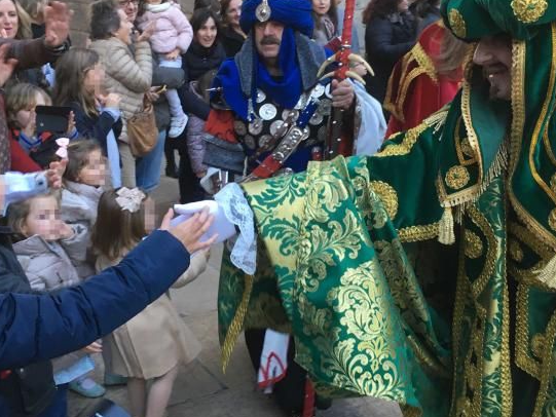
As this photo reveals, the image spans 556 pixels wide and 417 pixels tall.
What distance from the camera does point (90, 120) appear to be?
15.2 feet

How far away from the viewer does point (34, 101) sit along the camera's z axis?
4176mm

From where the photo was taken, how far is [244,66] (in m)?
3.67

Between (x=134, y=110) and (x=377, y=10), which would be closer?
(x=134, y=110)

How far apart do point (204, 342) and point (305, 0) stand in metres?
1.95

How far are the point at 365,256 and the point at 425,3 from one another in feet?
17.0

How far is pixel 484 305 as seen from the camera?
6.61ft

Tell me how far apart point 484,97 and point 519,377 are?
771mm

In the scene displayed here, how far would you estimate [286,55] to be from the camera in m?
3.63

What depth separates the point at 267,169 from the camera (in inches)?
138

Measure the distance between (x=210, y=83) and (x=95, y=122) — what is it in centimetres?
138

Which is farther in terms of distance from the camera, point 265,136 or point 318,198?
point 265,136

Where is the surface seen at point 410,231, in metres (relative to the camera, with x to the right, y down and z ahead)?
(0.38, 0.07, 2.11)

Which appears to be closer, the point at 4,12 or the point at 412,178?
the point at 412,178

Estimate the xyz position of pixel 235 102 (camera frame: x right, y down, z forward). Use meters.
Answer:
(-0.21, -0.53, 3.71)

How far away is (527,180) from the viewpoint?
1.86 metres

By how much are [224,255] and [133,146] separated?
3475 mm

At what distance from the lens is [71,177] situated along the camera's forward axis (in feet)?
12.1

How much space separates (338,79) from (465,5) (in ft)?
4.79

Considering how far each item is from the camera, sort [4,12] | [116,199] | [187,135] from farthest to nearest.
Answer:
[187,135] → [4,12] → [116,199]

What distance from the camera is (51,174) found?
340 centimetres

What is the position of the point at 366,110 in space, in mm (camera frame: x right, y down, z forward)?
(416, -462, 3480)

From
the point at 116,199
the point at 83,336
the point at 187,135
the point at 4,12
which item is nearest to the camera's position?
the point at 83,336
